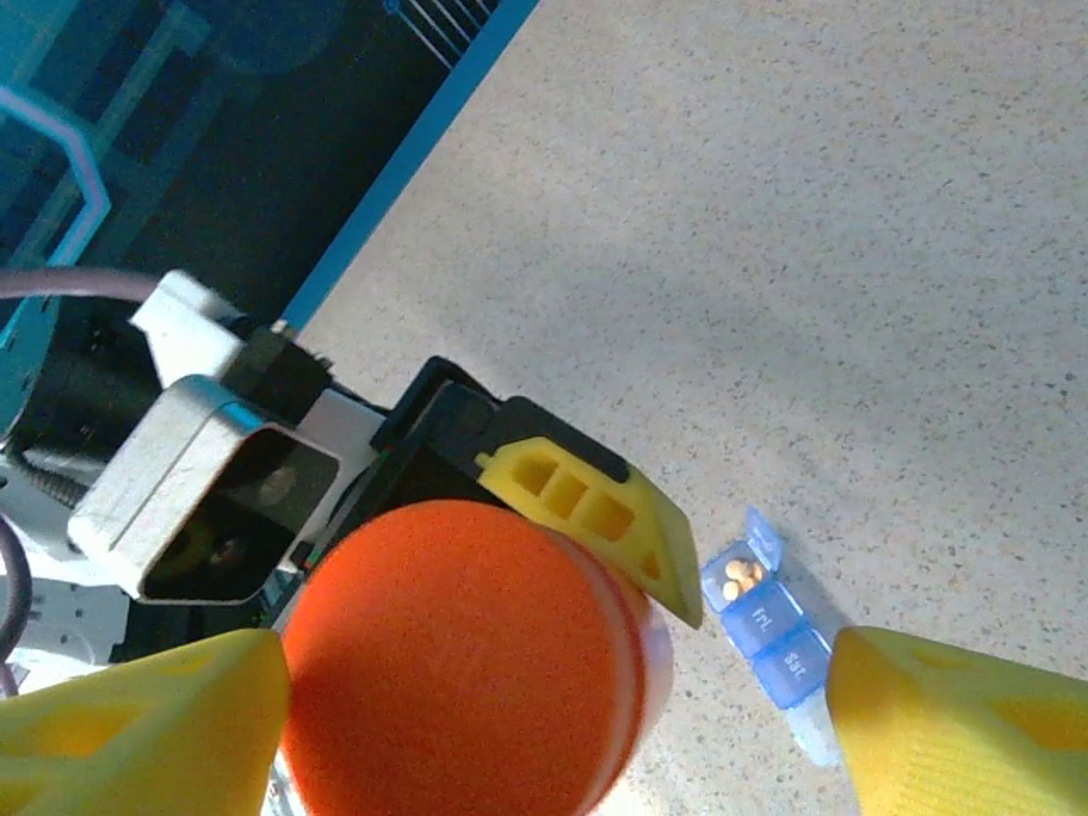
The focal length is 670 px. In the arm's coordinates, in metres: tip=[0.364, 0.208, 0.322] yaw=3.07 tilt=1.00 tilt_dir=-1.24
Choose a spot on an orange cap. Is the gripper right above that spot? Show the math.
Orange cap: pixel (466, 655)
Spot straight below the gripper: (556, 661)
Gap right in the picture ≈ -0.006 m
Gap up in the picture ≈ 0.001 m
Picture right, in the arm's axes = (cos(yaw), sin(yaw)) = (cos(3.07), sin(3.07)) = (-0.997, 0.072)
Picture up, in the arm's axes = (-sin(yaw), cos(yaw)) = (-0.072, -0.997)
Move = gap right × picture right + gap up × picture up = -0.006 × (-0.997, 0.072) + 0.001 × (-0.072, -0.997) = (0.006, -0.001) m
Target = tip + move = (0.364, 0.208) + (0.006, -0.001) = (0.370, 0.207) m
Distance to move = √(0.006² + (-0.001)²) = 0.006 m
Lined up (within 0.02 m)? 0.006 < 0.02, so yes
